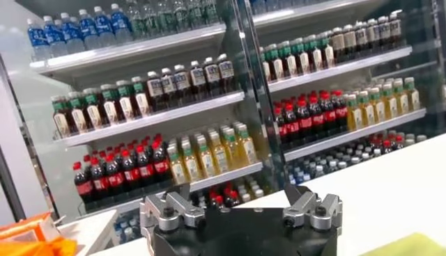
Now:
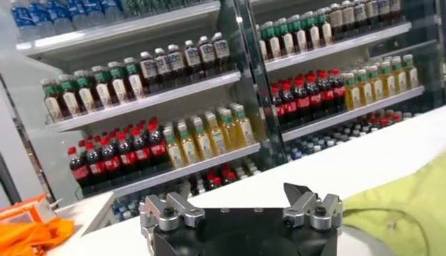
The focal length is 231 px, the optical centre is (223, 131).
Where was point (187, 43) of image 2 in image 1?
[192, 63]
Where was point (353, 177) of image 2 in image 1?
[354, 207]
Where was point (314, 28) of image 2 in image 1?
[317, 51]
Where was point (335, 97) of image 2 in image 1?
[337, 117]
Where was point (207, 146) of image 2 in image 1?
[210, 164]
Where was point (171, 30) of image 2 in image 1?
[178, 50]
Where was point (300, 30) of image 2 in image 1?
[303, 52]
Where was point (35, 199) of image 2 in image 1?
[40, 217]
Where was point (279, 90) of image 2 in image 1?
[282, 110]
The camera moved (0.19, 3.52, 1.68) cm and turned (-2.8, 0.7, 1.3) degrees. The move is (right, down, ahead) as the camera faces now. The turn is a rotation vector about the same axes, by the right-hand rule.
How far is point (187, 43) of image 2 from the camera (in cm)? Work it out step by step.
Same point in image 1: (192, 63)
Lens distortion: small
Without the rotation = (192, 63) rotated by (2.8, -0.7, -1.3) degrees = (187, 51)
Shift in y = 51 - 43 = 8 px, too small to triangulate
Depth ≈ 105.8 cm
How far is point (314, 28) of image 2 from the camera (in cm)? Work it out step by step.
Same point in image 1: (317, 51)
Lens distortion: small
Without the rotation = (317, 51) rotated by (2.8, -0.7, -1.3) degrees = (313, 36)
Shift in y = 36 - 28 = 8 px, too small to triangulate
Depth ≈ 114.6 cm
